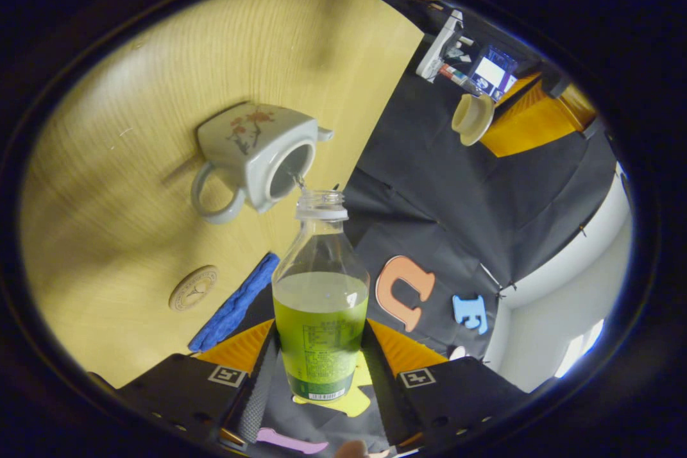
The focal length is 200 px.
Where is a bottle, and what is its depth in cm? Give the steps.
Position in the image: (321, 274)
Edge pixels: (273, 295), (367, 297)
Apparent span = √((367 − 273)² + (297 − 295)²) = 94 px
Actual span ≈ 5.5 cm
Distance = focal length × actual span ÷ apparent span = 200 × 5.5 ÷ 94 = 11.7 cm
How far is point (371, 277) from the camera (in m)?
0.81
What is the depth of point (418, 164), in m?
0.90
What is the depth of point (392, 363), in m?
0.08
